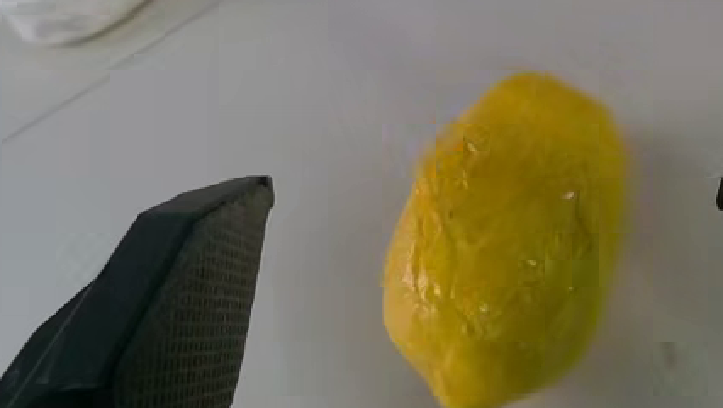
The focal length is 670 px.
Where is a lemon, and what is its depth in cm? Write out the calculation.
Position in the image: (508, 242)
Edges: (402, 211), (611, 284)
Span in the image = sqrt((611 - 402)^2 + (284 - 211)^2) = 221 px
Physical span ≈ 4.5 cm
Depth = focal length * physical span / span in the image = 670 * 4.5 / 221 = 13.6 cm
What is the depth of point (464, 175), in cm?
13.4
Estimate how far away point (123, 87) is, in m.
0.247
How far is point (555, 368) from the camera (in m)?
0.129
